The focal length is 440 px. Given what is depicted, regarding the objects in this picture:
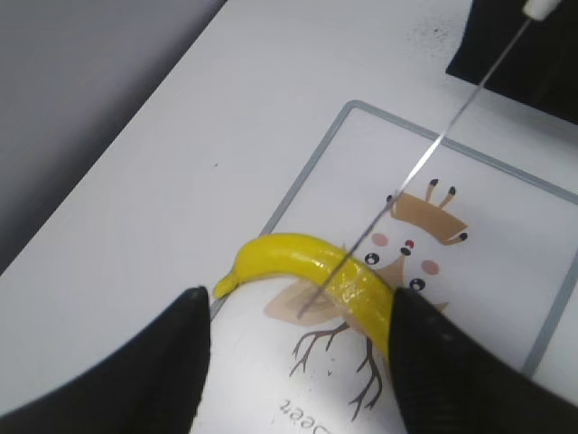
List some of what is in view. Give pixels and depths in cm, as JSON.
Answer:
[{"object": "blade", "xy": [398, 194], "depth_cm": 35.1}]

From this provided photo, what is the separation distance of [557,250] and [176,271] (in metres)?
0.29

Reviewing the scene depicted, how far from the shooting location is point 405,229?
0.34 meters

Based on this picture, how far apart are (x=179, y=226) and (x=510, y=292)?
0.26 metres

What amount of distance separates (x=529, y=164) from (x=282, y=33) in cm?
24.4

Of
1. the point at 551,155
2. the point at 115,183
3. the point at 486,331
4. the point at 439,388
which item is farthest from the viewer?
the point at 115,183

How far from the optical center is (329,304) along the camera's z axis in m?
0.34

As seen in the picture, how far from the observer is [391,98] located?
38.2 centimetres

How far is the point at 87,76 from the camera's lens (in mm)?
404

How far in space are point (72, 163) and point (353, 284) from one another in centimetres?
29.8

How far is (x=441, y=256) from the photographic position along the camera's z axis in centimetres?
33.2

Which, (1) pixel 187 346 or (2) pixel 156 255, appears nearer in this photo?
(1) pixel 187 346

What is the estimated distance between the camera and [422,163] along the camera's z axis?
35.8cm

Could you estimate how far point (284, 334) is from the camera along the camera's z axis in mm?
333

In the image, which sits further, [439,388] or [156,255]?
[156,255]

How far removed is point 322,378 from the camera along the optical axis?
1.048 feet

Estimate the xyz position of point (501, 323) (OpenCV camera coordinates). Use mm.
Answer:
(147, 84, 314)

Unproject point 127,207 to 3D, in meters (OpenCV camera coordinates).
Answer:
(-0.143, 0.003, 0.389)
